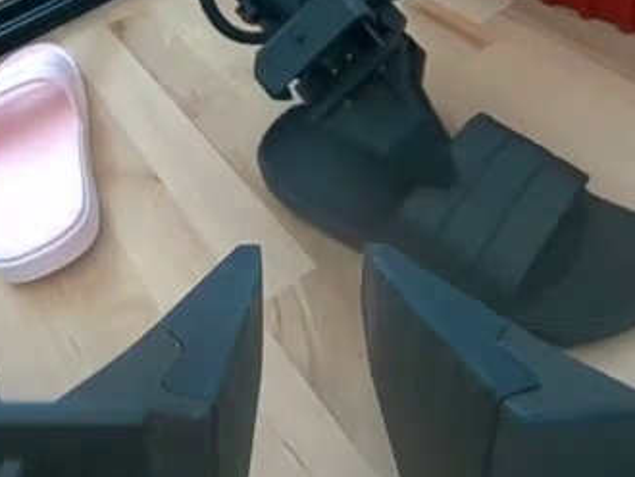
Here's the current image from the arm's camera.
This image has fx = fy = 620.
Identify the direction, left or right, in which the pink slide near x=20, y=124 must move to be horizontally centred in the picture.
Right

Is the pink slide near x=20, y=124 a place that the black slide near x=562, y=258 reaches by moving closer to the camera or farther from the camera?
Farther

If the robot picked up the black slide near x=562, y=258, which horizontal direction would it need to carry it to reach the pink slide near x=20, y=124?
Left

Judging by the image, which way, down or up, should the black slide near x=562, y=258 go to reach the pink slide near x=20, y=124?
Up

